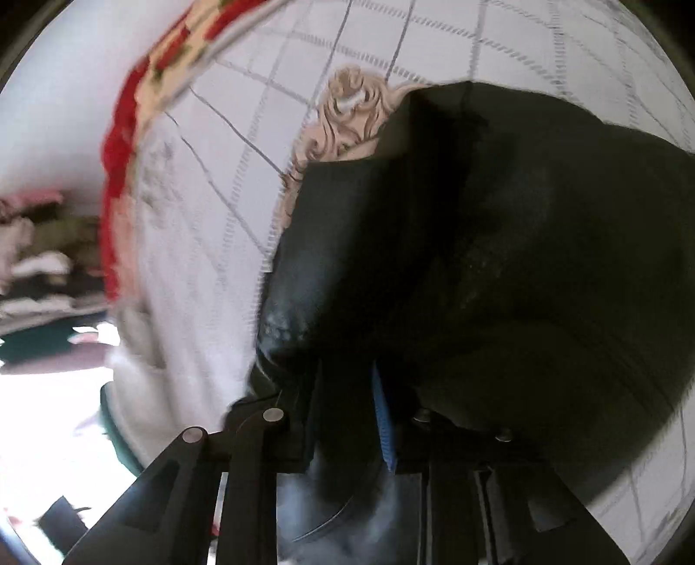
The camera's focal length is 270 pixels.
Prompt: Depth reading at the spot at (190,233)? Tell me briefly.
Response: Depth: 24.7cm.

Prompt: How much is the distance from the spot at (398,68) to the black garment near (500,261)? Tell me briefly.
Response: It comes to 13.9cm.

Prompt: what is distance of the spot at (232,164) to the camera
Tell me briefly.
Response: About 20.8cm from the camera.

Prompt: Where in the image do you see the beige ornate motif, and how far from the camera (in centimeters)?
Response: (343,117), 14.9cm

